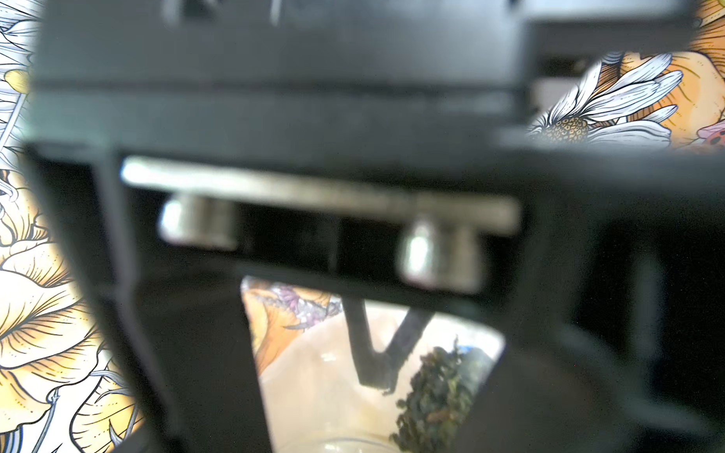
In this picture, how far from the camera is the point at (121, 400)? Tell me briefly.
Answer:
Maybe 30.3cm.
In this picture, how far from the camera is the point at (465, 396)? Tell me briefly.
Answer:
Maybe 8.2cm.
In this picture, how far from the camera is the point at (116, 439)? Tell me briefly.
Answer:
Maybe 29.0cm.
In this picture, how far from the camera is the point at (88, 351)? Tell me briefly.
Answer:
Maybe 29.4cm.
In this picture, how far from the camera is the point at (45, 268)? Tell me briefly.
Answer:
Maybe 28.5cm.
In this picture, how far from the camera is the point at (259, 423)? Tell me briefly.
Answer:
Maybe 6.4cm.
